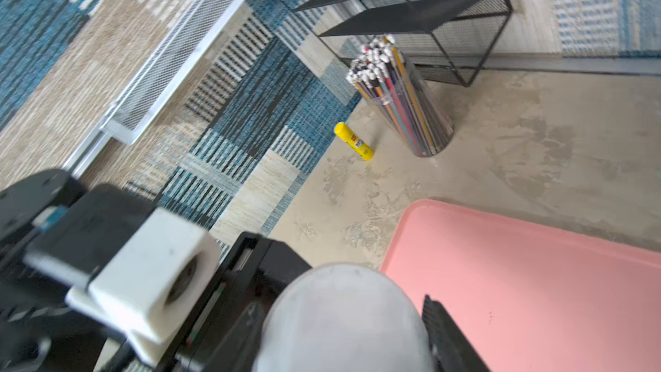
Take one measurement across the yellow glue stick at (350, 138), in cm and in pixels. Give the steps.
Real span ≈ 10.1 cm
Opposite edges: (336, 125), (371, 158)
Span in the image = sqrt((371 - 336)^2 + (158 - 125)^2) = 48 px
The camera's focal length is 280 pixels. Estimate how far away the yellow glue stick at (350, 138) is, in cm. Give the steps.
Distance from the camera = focal length * real span / span in the image = 280 * 10.1 / 48 = 58.9 cm
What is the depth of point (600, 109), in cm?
34.0
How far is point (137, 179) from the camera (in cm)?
59.9
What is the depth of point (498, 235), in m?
0.342
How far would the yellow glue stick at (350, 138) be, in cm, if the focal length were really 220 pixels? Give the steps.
Distance from the camera = focal length * real span / span in the image = 220 * 10.1 / 48 = 46.3 cm
